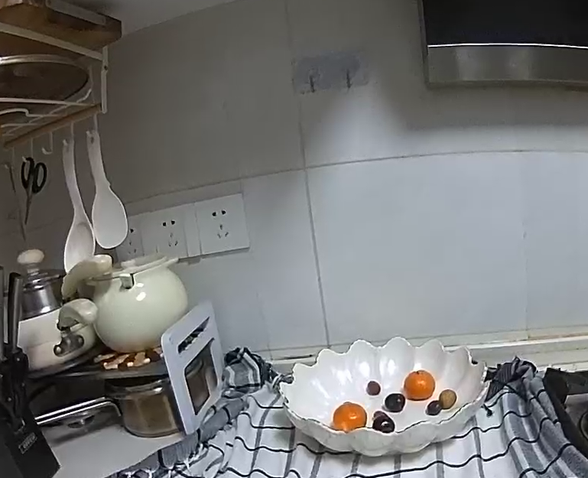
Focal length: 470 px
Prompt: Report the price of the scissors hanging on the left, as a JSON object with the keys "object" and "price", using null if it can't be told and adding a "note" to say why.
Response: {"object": "scissors", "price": null, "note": "The price can't be told from the photo."}

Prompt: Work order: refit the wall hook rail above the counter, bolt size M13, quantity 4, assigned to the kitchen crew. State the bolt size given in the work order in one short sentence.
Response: The work order gives the bolt size as M13.

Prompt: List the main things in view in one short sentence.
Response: In view are a white bowl of fruit, a striped cloth, pots, hanging white utensils, scissors, wall sockets and a rack.

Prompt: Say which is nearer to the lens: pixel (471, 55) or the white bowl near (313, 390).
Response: pixel (471, 55)

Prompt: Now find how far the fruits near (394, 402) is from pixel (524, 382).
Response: 192 mm

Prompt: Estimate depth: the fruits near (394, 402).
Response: 614 mm

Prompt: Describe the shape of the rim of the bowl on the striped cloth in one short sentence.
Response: The bowl's rim is scalloped, with a wavy, petal-like edge.

